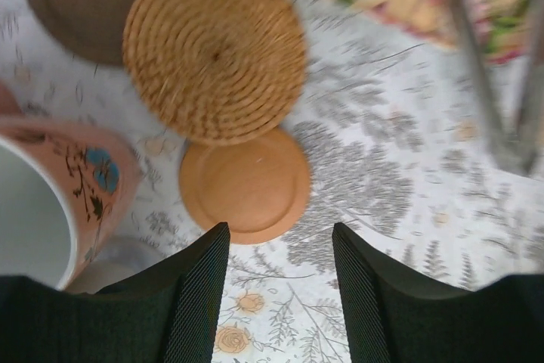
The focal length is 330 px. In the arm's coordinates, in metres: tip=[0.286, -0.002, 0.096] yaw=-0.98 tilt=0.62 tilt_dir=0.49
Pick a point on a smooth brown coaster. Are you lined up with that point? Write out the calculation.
Smooth brown coaster: pixel (245, 185)
Where the gripper would land, going straight down: (275, 182)
Gap right in the image ≈ -0.021 m
Gap up in the image ≈ -0.001 m
Image right, in the arm's axes = (cos(yaw), sin(yaw)) = (cos(-0.98), sin(-0.98)) = (0.557, -0.830)
Image up, in the arm's axes = (-sin(yaw), cos(yaw)) = (0.830, 0.557)
Move = gap right * image right + gap up * image up = -0.021 * (0.557, -0.830) + (-0.001) * (0.830, 0.557) = (-0.013, 0.017) m
Goal = tip + move = (0.286, -0.002) + (-0.013, 0.017) = (0.273, 0.015) m
Distance to move = sqrt((-0.013)^2 + 0.017^2) = 0.021 m
Lined up (within 0.02 m)? 0.021 >= 0.02, so no
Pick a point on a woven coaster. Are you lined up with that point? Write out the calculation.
Woven coaster: pixel (214, 68)
Where the gripper would land, going straight down: (275, 182)
Gap right in the image ≈ -0.037 m
Gap up in the image ≈ 0.074 m
Image right, in the arm's axes = (cos(yaw), sin(yaw)) = (cos(-0.98), sin(-0.98)) = (0.557, -0.830)
Image up, in the arm's axes = (-sin(yaw), cos(yaw)) = (0.830, 0.557)
Move = gap right * image right + gap up * image up = -0.037 * (0.557, -0.830) + 0.074 * (0.830, 0.557) = (0.041, 0.072) m
Goal = tip + move = (0.286, -0.002) + (0.041, 0.072) = (0.327, 0.070) m
Distance to move = sqrt(0.041^2 + 0.072^2) = 0.083 m
Lined up (within 0.02 m)? 0.083 >= 0.02, so no
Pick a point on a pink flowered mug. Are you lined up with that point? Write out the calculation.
Pink flowered mug: pixel (10, 204)
Where the gripper would land, going straight down: (275, 182)
Gap right in the image ≈ -0.142 m
Gap up in the image ≈ 0.002 m
Image right, in the arm's axes = (cos(yaw), sin(yaw)) = (cos(-0.98), sin(-0.98)) = (0.557, -0.830)
Image up, in the arm's axes = (-sin(yaw), cos(yaw)) = (0.830, 0.557)
Move = gap right * image right + gap up * image up = -0.142 * (0.557, -0.830) + 0.002 * (0.830, 0.557) = (-0.077, 0.119) m
Goal = tip + move = (0.286, -0.002) + (-0.077, 0.119) = (0.209, 0.117) m
Distance to move = sqrt((-0.077)^2 + 0.119^2) = 0.142 m
Lined up (within 0.02 m)? 0.142 >= 0.02, so no
